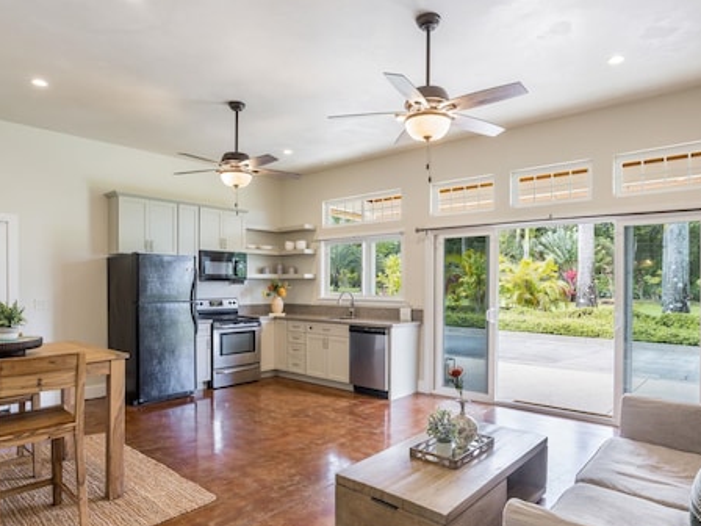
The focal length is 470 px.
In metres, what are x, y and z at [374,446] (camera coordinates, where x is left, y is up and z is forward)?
(-0.20, -1.54, 3.85)

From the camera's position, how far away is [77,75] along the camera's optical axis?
12.7ft

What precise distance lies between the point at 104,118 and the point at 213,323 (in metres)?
2.64

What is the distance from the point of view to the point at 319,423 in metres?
4.51

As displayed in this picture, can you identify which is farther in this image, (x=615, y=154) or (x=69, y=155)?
(x=69, y=155)

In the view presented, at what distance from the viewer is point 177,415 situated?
15.8ft

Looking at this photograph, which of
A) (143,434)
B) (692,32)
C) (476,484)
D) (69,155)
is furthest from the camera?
(69,155)

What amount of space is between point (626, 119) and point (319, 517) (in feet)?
14.0

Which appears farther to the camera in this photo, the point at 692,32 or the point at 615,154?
the point at 615,154

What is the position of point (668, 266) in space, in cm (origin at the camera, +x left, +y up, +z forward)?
(-286, -4, 416)

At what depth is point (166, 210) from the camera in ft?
19.4

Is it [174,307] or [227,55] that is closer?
[227,55]

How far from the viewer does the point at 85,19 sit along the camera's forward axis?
3.07 m

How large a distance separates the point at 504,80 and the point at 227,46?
2.20 m

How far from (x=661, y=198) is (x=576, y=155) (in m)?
0.87

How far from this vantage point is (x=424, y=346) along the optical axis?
18.9 feet

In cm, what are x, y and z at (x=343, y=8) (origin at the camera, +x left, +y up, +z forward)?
(4, 154, 293)

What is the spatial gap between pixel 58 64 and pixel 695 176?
5290 mm

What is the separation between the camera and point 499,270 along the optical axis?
529cm

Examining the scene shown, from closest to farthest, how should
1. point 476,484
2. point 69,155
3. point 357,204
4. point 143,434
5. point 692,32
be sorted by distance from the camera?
point 476,484 → point 692,32 → point 143,434 → point 69,155 → point 357,204

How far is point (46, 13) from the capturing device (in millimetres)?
3007

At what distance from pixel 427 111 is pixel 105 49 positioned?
234 centimetres

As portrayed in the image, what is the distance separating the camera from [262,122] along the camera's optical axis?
16.3 ft
